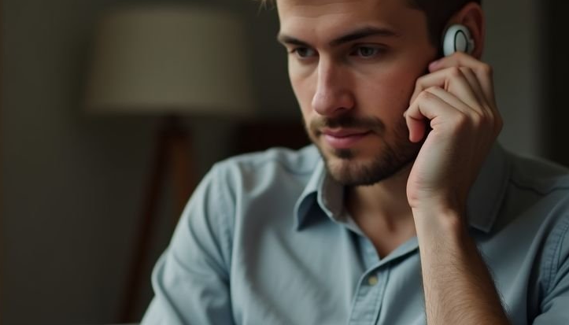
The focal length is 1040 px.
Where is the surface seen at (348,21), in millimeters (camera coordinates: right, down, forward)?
(90, -199, 1461)

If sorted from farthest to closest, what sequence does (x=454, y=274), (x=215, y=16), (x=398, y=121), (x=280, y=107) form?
(x=280, y=107) > (x=215, y=16) > (x=398, y=121) > (x=454, y=274)

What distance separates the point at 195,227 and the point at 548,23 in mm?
5669

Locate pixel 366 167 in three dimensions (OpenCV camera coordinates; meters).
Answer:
(0.12, 0.01, 1.50)

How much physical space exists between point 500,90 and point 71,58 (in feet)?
7.85

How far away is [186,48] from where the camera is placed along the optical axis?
3.30m

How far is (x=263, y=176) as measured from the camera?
1.69 m

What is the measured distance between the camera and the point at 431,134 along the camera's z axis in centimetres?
138

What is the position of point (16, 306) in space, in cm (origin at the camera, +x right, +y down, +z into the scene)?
(-87, 47, 341)

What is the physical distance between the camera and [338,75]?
1.49m

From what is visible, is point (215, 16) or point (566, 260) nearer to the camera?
point (566, 260)

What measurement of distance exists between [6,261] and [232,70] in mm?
951

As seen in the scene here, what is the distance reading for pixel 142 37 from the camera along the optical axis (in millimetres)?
3298

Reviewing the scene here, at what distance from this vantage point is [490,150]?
1504mm

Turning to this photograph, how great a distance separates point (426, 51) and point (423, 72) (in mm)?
33

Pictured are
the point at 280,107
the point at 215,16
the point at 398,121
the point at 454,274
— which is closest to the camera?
the point at 454,274

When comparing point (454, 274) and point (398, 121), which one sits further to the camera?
point (398, 121)

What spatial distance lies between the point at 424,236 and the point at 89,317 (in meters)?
2.62

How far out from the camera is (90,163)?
370cm

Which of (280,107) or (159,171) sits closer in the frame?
(159,171)

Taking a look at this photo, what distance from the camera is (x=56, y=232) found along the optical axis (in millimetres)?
3556

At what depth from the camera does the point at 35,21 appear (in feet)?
11.3

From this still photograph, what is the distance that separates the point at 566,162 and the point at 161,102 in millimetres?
4277
